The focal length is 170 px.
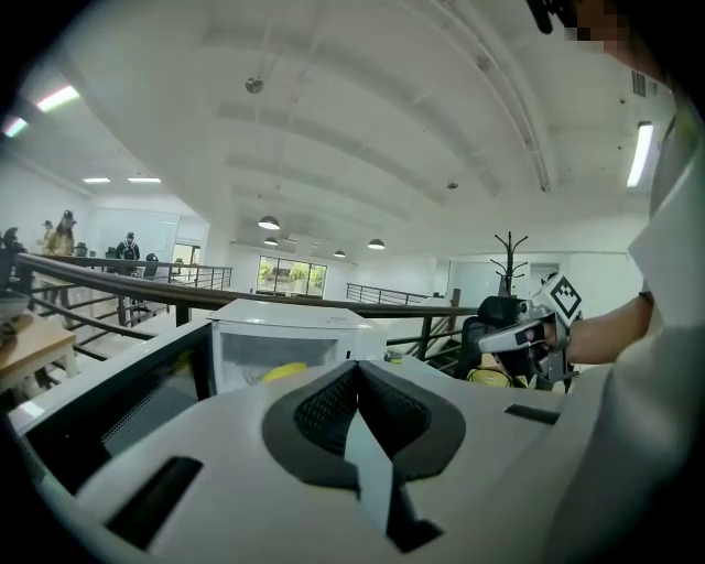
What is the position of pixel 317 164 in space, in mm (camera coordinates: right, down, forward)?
(-774, -2514, 3129)

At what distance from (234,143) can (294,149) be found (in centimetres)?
122.9

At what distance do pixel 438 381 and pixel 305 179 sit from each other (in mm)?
4384

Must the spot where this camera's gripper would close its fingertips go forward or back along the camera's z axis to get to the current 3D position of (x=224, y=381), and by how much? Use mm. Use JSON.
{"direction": "forward", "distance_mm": 194}

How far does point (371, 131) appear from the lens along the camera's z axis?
2.215 metres

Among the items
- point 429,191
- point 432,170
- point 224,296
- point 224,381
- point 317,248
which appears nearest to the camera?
point 224,381

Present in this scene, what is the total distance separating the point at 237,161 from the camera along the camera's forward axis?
2721 millimetres

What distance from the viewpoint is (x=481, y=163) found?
88.39 inches

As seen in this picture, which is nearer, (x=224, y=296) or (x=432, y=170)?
(x=224, y=296)

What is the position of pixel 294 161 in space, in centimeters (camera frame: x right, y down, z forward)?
(-125.7, -255.2, 299.3)

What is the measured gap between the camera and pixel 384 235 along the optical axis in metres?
5.893

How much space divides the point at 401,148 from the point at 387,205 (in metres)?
1.997

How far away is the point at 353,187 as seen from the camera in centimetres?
386.2

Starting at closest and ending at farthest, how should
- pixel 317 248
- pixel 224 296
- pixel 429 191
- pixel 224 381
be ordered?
1. pixel 224 381
2. pixel 224 296
3. pixel 429 191
4. pixel 317 248

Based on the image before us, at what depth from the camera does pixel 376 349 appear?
0.427m

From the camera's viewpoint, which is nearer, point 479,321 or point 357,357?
point 357,357

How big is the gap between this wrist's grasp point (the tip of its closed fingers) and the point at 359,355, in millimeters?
337

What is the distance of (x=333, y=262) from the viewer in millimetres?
6629

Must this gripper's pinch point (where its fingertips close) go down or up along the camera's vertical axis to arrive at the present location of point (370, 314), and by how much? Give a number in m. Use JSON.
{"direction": "down", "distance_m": 0.130}

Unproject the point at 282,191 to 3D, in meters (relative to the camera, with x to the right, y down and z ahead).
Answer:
(-1.858, -2.351, 3.852)

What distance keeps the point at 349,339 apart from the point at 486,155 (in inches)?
145.14

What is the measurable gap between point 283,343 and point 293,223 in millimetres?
5560

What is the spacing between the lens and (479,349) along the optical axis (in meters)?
0.209

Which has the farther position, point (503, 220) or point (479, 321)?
point (503, 220)

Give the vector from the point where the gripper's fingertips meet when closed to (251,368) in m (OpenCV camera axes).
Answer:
(-0.332, 0.226, 0.335)

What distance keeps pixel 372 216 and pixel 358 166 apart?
77.21 inches

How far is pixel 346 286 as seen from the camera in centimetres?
669.7
